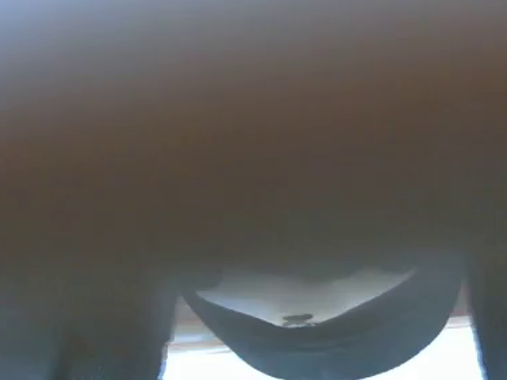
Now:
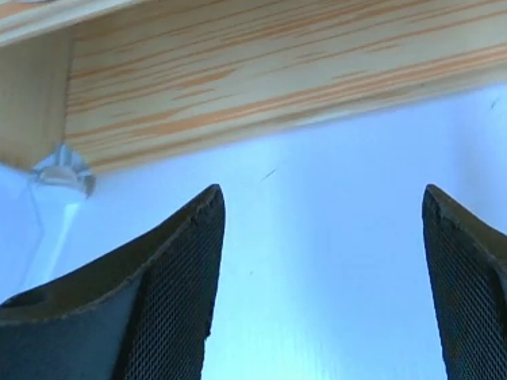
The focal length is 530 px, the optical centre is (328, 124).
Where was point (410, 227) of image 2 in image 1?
out of view
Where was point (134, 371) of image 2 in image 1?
on the gripper
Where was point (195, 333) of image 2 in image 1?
on the gripper
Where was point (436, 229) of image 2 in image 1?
on the gripper
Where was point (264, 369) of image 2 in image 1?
out of view
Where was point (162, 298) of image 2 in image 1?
on the gripper
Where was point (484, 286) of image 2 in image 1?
on the gripper
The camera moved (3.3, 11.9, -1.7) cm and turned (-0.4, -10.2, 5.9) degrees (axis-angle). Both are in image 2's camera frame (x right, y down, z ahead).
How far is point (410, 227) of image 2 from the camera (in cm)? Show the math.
Same point in image 1: out of view, so can't triangulate
Estimated depth ≈ 28.5 cm
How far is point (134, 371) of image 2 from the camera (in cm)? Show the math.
Same point in image 1: it moves with the camera, so can't triangulate
Estimated depth ≈ 8.0 cm
